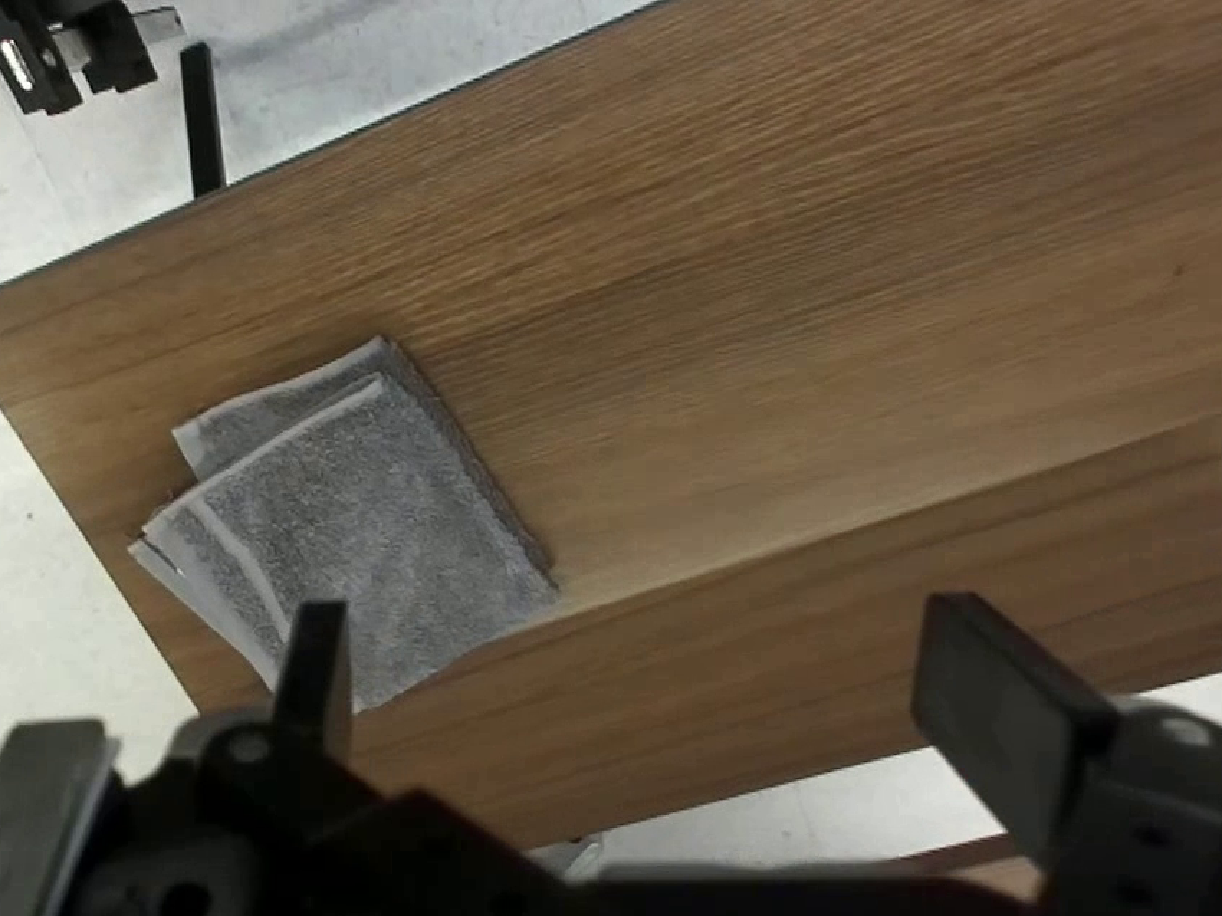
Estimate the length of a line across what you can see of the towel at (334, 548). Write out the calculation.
Real size ~ 17.9 cm
Opposite edges: (247, 394), (413, 687)
Apparent size = sqrt((413 - 247)**2 + (687 - 394)**2) = 337 px
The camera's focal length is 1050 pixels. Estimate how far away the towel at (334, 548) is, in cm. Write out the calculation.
Distance from the camera = focal length * real size / apparent size = 1050 * 17.9 / 337 = 55.8 cm
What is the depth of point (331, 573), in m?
0.558
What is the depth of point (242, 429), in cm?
54.1
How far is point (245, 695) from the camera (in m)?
0.640
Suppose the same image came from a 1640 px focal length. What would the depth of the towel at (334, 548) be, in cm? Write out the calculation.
Distance from the camera = focal length * real size / apparent size = 1640 * 17.9 / 337 = 87.1 cm
